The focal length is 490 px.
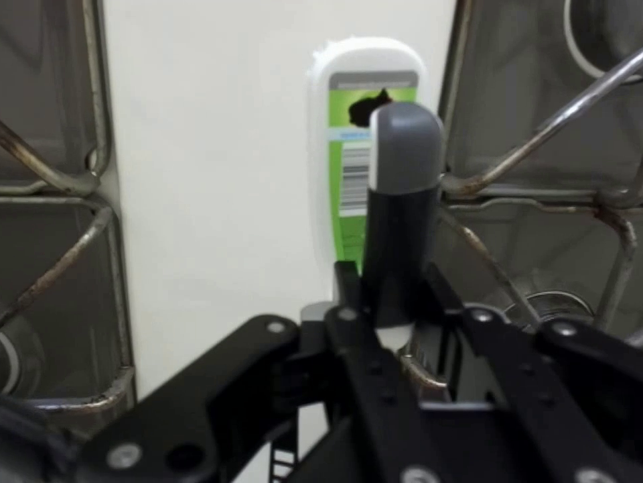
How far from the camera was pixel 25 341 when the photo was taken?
0.956 feet

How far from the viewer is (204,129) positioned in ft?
0.80

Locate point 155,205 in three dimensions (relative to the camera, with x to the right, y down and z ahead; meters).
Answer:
(-0.088, -0.019, 0.256)

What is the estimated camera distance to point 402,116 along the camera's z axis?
126 millimetres

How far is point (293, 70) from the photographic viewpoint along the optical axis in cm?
24.1

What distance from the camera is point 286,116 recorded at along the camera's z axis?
250 millimetres

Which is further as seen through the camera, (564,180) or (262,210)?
(564,180)

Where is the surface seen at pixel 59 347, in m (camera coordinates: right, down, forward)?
(-0.163, 0.066, 0.297)

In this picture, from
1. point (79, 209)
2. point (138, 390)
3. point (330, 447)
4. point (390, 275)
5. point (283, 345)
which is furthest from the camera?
point (138, 390)

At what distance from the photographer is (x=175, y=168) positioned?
0.25 m

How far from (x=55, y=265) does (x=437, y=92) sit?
208 mm

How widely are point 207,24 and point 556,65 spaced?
19.5cm

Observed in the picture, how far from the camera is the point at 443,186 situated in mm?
271

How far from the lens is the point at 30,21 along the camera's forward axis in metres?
0.23

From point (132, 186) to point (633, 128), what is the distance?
0.975 feet

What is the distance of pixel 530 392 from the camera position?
0.308 feet

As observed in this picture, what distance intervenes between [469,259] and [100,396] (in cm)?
23.5

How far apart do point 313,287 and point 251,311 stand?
4.0 cm

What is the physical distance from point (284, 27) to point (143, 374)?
0.708 ft

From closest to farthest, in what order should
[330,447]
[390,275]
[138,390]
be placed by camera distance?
[330,447] → [390,275] → [138,390]

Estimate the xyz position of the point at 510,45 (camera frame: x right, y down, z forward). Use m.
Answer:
(0.103, -0.107, 0.275)

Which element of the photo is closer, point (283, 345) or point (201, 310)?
point (283, 345)

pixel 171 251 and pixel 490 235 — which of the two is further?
pixel 490 235
